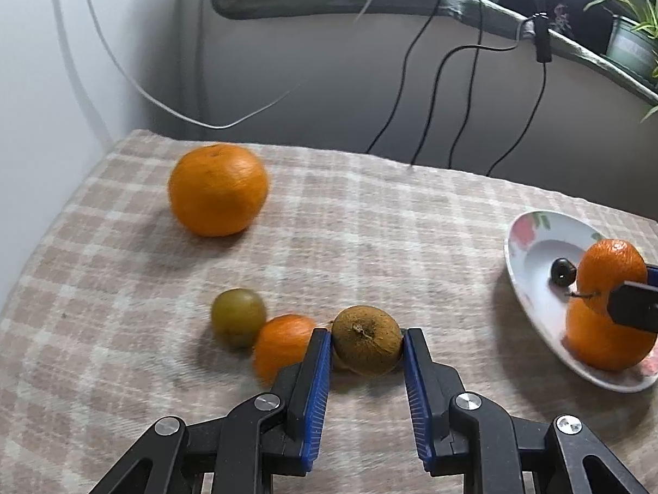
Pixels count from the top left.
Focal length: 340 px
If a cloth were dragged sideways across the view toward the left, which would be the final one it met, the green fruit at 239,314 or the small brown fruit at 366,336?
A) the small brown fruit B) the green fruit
B

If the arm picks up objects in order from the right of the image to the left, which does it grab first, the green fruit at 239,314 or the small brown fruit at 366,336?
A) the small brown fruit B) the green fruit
A

